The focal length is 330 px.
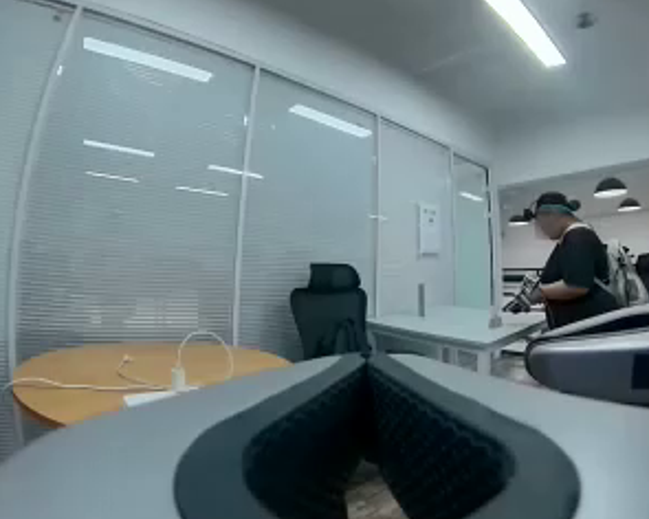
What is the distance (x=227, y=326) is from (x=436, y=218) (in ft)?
6.837

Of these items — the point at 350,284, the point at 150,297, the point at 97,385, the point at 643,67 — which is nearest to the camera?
the point at 97,385

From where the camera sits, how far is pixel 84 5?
122.9 cm

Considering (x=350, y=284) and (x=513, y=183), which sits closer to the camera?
(x=350, y=284)

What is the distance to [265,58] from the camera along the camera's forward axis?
1908 mm

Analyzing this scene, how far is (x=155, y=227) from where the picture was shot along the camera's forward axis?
159.3 cm

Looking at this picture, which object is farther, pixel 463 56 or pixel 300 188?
pixel 463 56

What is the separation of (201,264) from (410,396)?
177.8 cm

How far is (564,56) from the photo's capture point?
78.49 inches

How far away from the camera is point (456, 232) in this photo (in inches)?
125.52

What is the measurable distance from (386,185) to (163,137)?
1.653 meters

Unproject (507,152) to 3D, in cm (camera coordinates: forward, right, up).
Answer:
(363.4, 230.2, 129.5)

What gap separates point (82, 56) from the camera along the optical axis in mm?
1294

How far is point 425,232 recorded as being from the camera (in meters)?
2.858

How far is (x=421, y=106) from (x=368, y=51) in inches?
30.74

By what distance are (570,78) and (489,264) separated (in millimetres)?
2401

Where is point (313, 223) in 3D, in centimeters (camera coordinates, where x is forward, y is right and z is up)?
(214.2, -7.4, 23.3)

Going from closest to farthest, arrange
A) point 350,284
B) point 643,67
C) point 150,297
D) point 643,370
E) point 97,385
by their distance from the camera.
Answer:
point 643,370 < point 97,385 < point 150,297 < point 350,284 < point 643,67

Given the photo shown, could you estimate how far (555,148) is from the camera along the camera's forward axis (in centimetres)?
320.0

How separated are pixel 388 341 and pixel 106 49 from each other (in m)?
2.508

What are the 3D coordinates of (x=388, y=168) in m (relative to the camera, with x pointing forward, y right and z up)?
(2.579, 0.515, 0.738)

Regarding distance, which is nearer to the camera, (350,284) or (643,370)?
(643,370)

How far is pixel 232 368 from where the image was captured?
126.3cm
